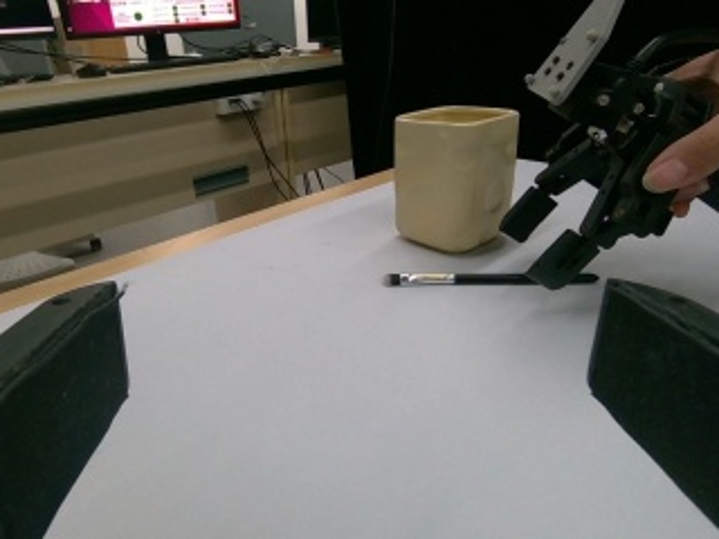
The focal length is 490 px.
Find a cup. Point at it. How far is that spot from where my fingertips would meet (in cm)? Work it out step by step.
Where the fingertips would meet: at (345, 302), depth ≈ 11.4 cm
Cup: at (457, 140), depth ≈ 36.7 cm
Ahead = object depth − fingertip depth = 36.7 − 11.4 = 25.3 cm
Right of the fingertips ≈ 10.6 cm
Down from the fingertips ≈ -10.5 cm
Straight-line distance = √(ahead² + right² + down²) = √(25.3² + 10.6² + (-10.5)²) = 29.4 cm
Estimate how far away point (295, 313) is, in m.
0.348
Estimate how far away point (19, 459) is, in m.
0.062
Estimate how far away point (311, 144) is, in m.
1.851
